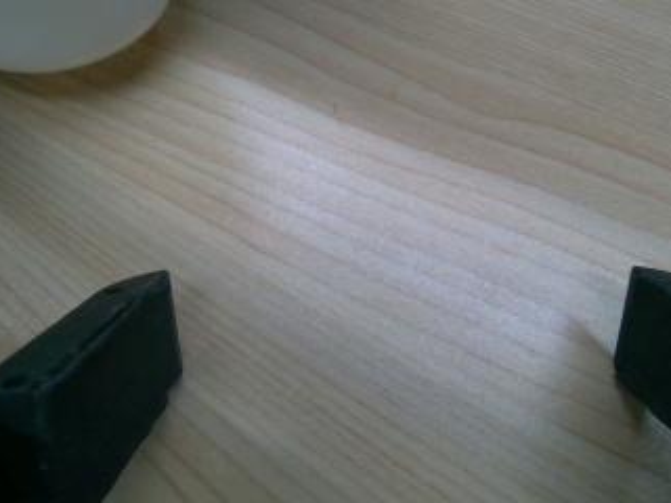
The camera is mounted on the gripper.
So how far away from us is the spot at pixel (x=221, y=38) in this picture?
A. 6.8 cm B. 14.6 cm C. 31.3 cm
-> B.
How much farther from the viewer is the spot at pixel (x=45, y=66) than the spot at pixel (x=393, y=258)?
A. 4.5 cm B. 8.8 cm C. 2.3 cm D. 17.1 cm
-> C.
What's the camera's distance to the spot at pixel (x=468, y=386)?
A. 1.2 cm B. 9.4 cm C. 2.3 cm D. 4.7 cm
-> B.
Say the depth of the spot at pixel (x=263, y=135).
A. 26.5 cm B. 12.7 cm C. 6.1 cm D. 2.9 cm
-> B.
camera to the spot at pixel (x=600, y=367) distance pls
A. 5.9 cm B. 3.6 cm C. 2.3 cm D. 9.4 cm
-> D.
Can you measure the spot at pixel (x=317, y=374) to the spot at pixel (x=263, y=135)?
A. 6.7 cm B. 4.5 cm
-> A.
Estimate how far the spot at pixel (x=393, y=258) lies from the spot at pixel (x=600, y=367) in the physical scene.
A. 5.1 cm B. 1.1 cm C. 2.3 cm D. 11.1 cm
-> A.
